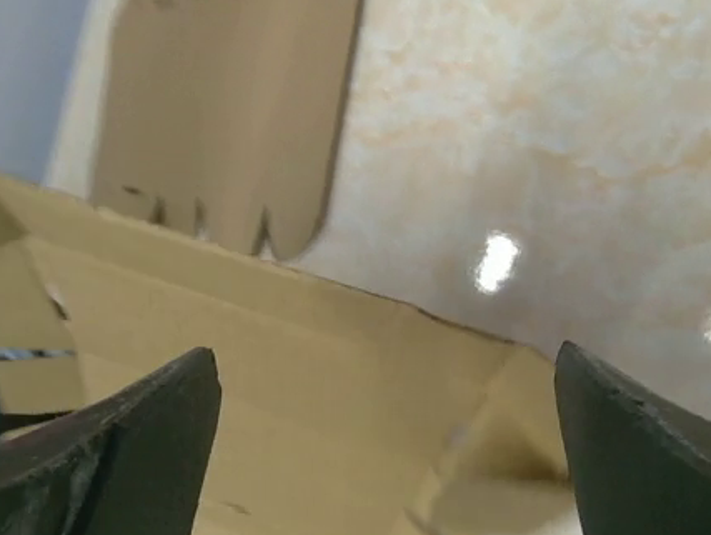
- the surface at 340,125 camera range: 474 mm
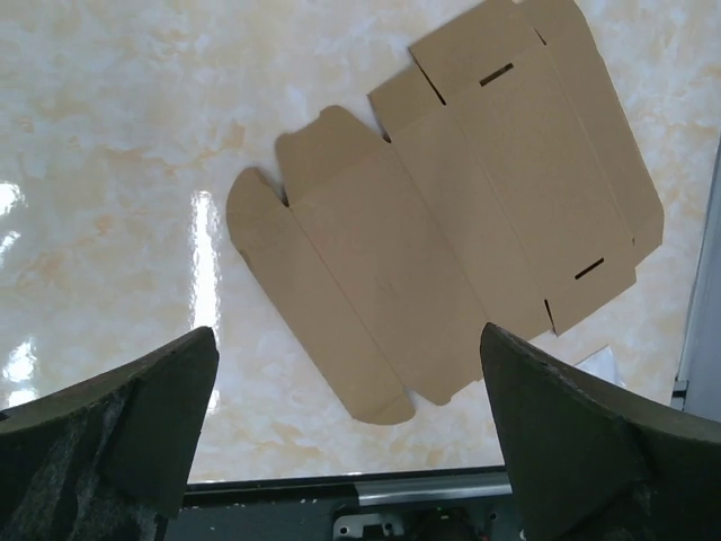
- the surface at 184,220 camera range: 323 mm
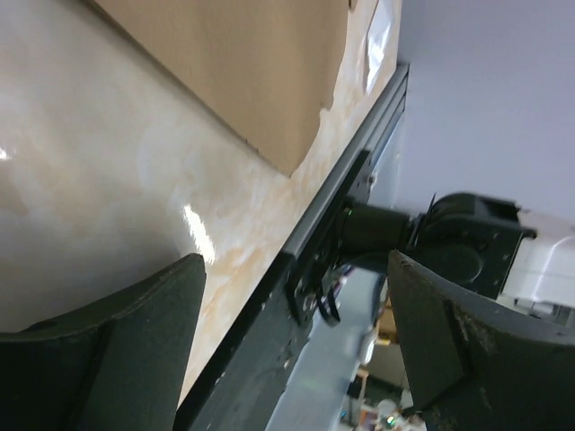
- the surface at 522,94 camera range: 478 mm
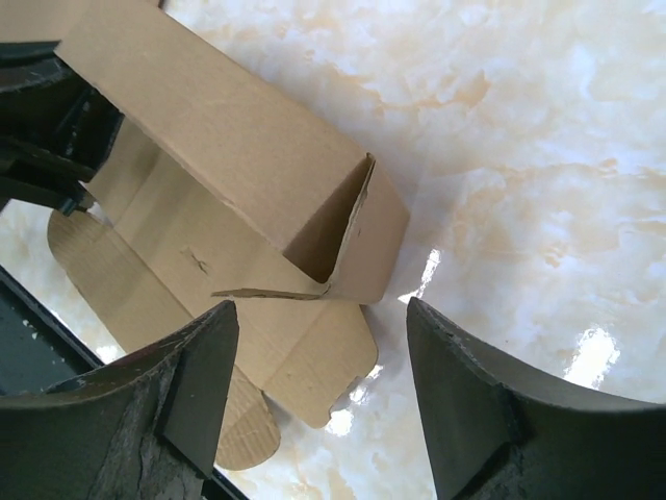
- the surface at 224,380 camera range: 127 mm
